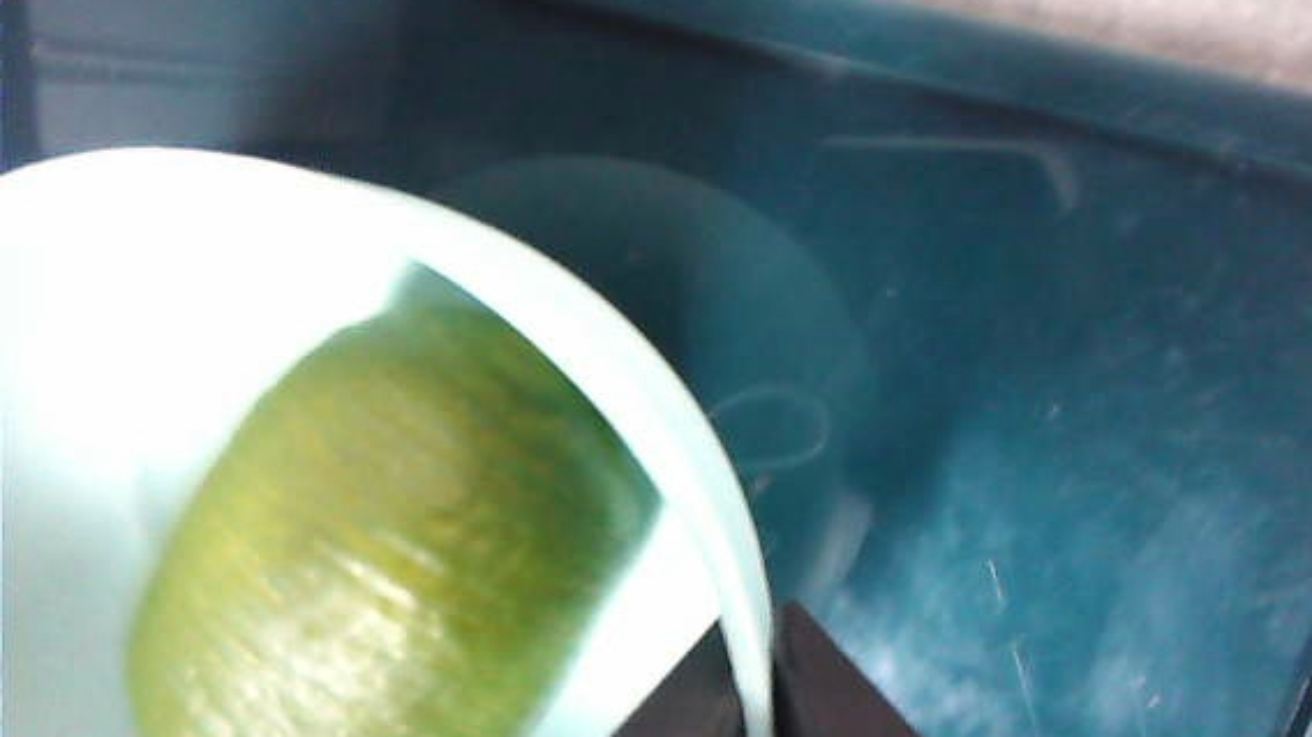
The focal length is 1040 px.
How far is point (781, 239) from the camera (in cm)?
15.2
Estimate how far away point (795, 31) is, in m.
0.144
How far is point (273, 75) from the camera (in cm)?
16.0
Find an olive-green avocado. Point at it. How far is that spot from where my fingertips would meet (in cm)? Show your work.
Where the fingertips would meet: at (766, 639), depth: about 12.3 cm
Olive-green avocado: at (382, 590), depth: about 12.0 cm
Ahead = object depth - fingertip depth = 12.0 - 12.3 = -0.3 cm
Right of the fingertips: about -4.4 cm
Down from the fingertips: about -0.6 cm
Distance = sqrt(ahead^2 + right^2 + down^2) = sqrt((-0.3)^2 + (-4.4)^2 + (-0.6)^2) = 4.5 cm
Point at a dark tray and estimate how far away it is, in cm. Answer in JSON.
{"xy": [1109, 417], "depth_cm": 14.9}
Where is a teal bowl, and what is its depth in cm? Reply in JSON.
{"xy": [137, 303], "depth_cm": 13.1}
